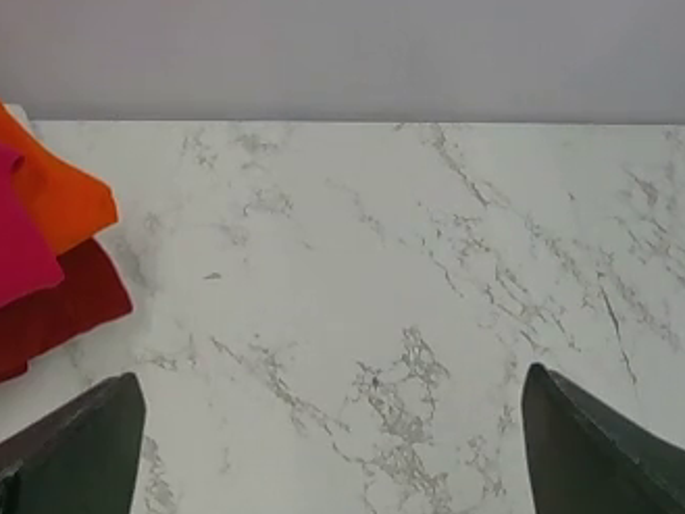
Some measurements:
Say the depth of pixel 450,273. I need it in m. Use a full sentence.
Looking through the camera, pixel 450,273 is about 0.621 metres away.
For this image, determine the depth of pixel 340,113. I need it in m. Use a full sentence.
Pixel 340,113 has a depth from the camera of 0.721 metres.
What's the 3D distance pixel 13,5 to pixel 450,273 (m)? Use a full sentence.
The segment joining pixel 13,5 and pixel 450,273 has a length of 0.388 metres.
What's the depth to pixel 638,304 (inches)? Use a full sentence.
In this image, the depth of pixel 638,304 is roughly 24.2 inches.
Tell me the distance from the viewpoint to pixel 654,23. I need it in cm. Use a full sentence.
Pixel 654,23 has a depth from the camera of 66.9 centimetres.
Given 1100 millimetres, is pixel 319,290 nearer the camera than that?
yes
